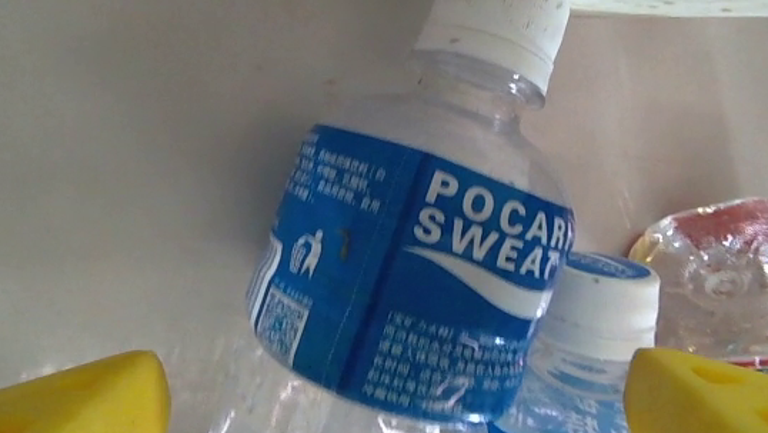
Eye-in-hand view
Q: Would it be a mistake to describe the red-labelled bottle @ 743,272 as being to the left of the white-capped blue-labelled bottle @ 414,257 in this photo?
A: Yes
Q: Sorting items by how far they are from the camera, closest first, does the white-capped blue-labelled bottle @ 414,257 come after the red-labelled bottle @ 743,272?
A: No
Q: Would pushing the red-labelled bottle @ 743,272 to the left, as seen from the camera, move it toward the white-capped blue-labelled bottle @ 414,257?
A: Yes
